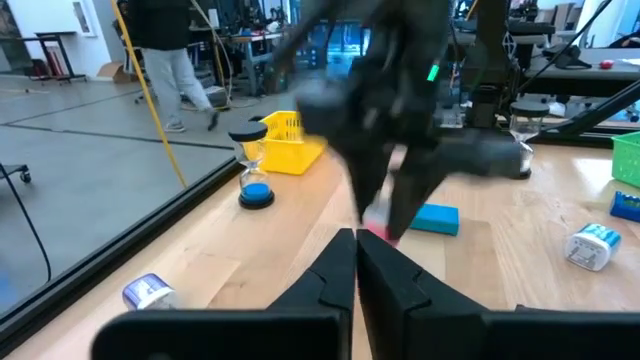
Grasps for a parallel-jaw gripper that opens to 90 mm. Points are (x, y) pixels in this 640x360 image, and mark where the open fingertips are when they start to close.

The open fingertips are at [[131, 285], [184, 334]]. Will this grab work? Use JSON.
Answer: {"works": true}

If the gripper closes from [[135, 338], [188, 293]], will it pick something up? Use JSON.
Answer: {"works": true}

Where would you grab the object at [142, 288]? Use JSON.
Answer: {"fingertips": [[122, 331], [181, 290]]}

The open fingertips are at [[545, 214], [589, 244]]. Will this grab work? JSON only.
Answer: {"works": false, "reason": "finger_hits_object"}

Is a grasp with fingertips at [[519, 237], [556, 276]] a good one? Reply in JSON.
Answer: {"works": false, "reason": "misses"}

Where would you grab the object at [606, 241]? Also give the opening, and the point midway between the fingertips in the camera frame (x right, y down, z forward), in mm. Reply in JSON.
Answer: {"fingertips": [[557, 240], [628, 266]], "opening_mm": 53, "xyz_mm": [249, 65, 298]}

